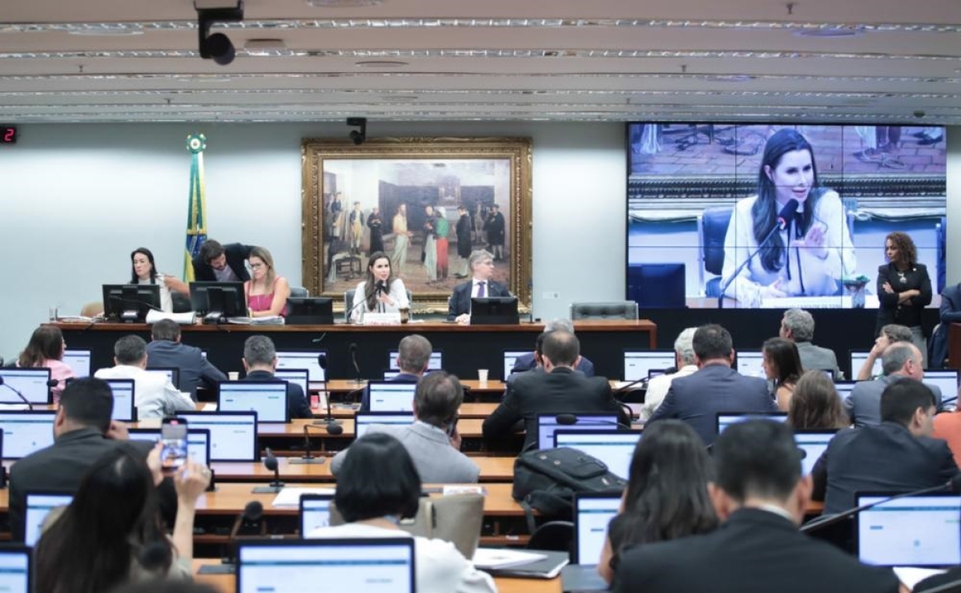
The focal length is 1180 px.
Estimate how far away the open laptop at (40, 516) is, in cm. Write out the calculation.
Edges: (70, 493), (27, 545)
Real span ≈ 23.6 cm
Span in the image = √((70 − 27)² + (545 − 493)²) = 67 px
Distance = focal length × real span ÷ span in the image = 1180 × 23.6 ÷ 67 = 415.6 cm
